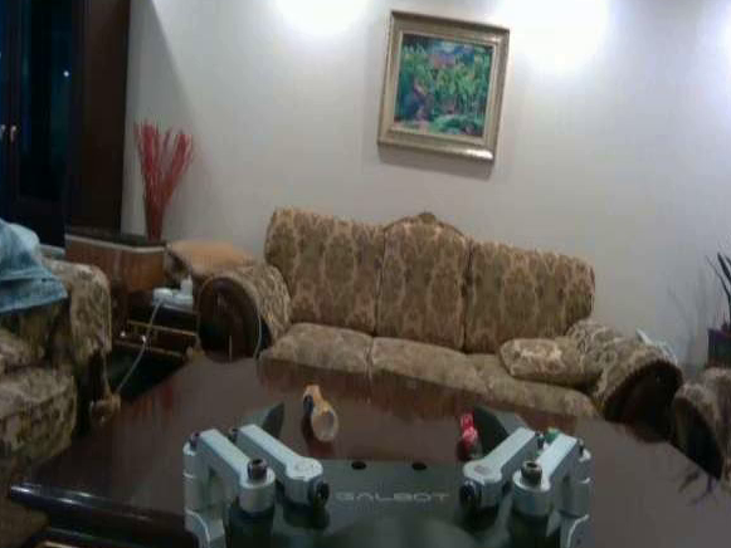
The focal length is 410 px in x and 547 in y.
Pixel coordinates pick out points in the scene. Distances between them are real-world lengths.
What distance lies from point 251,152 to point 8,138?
4.879ft

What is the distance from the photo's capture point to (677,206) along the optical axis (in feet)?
8.989

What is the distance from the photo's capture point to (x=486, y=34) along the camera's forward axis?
2.710 m

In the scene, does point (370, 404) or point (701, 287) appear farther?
point (701, 287)

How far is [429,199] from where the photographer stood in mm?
2838

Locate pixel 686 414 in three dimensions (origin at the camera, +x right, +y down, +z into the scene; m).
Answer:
(1.364, 0.448, 1.748)

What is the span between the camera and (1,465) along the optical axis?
1.075 m

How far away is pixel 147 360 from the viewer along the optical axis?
217.5 centimetres

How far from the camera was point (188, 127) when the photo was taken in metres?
2.889

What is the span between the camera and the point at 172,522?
0.741 meters

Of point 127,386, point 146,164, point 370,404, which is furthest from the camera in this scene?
point 146,164

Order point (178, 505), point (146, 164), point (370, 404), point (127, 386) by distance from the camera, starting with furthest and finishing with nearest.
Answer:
point (146, 164) > point (127, 386) > point (370, 404) > point (178, 505)

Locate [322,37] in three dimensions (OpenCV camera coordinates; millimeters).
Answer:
(-294, -1216, 2807)

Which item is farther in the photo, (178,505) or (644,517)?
(644,517)

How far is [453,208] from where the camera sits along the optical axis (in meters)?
2.832

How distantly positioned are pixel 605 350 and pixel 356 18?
2.154m

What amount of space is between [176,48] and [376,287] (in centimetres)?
190.6

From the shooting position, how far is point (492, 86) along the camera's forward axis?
2.741 m

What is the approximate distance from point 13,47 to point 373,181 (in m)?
2.342

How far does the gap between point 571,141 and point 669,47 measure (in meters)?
0.741

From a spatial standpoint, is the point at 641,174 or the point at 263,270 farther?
the point at 641,174

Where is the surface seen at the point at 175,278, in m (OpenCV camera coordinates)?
(-1.157, 0.020, 2.468)

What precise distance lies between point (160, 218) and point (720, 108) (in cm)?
373.2
